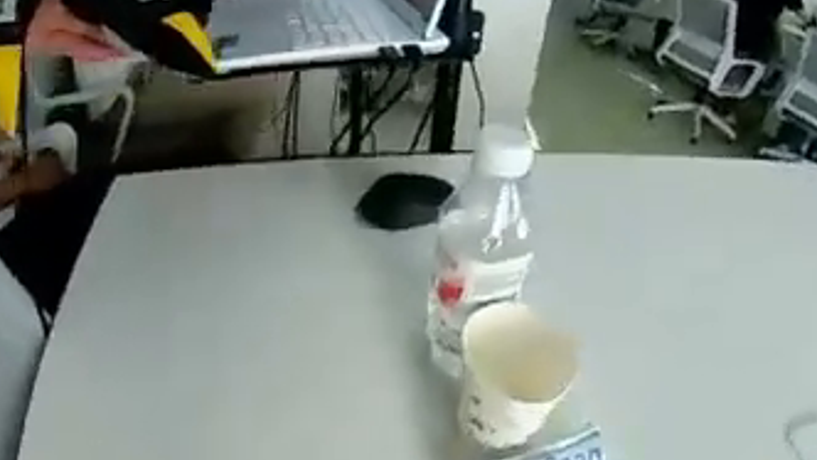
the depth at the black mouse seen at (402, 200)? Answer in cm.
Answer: about 48.4 cm
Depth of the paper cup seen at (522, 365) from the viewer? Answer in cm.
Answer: about 27.9 cm
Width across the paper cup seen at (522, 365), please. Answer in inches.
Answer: about 2.4 in
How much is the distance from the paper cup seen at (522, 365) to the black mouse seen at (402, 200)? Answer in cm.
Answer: about 25.3 cm
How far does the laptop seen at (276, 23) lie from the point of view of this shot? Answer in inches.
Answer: about 20.7 in
